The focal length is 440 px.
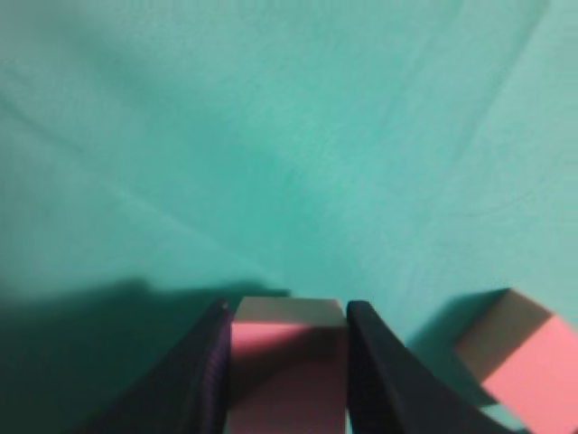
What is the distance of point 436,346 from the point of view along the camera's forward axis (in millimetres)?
161

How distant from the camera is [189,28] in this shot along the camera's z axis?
158 millimetres

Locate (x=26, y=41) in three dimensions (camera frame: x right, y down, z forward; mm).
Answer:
(-97, -58, 163)

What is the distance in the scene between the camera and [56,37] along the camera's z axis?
16.2 cm

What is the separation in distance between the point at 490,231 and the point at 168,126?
4.74 inches

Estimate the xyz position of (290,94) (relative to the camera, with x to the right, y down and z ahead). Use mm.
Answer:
(0, -38, 157)

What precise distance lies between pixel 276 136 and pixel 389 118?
0.131 ft

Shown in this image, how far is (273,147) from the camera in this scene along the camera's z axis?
159 mm

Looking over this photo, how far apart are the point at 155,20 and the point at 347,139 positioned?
8.0 centimetres

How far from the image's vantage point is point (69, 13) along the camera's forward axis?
0.161 meters

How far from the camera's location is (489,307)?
0.158m

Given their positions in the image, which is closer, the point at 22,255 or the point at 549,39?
the point at 549,39

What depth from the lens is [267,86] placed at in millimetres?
157

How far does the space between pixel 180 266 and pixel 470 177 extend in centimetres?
10.9

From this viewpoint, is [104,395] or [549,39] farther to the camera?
[104,395]

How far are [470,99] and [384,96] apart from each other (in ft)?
0.094

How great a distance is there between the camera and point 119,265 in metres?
0.166

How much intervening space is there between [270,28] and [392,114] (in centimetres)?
5.2

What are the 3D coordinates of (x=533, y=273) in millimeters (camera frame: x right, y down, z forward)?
(84, 25, 156)

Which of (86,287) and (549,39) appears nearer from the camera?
(549,39)

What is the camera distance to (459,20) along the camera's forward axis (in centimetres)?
15.0
